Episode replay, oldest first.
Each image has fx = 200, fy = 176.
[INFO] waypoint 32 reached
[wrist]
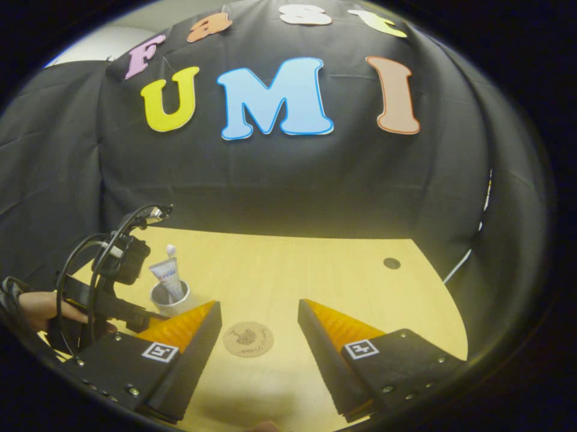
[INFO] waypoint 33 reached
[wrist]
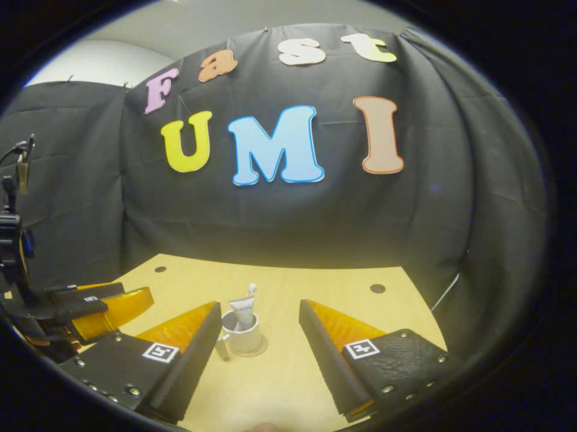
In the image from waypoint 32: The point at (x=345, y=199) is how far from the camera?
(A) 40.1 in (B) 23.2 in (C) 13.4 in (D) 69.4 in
(B) 23.2 in

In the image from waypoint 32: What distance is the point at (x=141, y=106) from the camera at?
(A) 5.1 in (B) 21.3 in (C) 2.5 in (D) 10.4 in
(B) 21.3 in

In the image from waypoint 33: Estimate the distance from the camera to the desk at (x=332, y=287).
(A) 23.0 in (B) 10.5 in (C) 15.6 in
(A) 23.0 in

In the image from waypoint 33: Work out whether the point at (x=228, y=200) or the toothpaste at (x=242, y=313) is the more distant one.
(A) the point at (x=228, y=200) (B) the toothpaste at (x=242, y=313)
(A) the point at (x=228, y=200)

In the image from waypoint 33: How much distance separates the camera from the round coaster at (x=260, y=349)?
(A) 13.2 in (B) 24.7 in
(A) 13.2 in

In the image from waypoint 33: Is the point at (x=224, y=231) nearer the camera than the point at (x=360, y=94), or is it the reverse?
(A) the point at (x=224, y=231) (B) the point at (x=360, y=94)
(B) the point at (x=360, y=94)

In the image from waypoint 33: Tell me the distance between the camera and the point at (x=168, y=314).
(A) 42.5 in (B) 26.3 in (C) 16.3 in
(C) 16.3 in

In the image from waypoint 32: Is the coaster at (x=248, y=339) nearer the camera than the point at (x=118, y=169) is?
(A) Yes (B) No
(A) Yes

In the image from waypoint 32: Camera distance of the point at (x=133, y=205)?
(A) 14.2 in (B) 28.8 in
(B) 28.8 in

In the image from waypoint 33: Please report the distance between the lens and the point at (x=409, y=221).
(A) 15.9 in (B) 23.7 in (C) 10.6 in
(B) 23.7 in

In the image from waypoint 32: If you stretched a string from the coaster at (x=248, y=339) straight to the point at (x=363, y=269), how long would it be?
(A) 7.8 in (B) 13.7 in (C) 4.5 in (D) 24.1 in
(B) 13.7 in

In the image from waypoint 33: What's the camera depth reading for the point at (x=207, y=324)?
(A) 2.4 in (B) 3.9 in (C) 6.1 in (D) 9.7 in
(B) 3.9 in

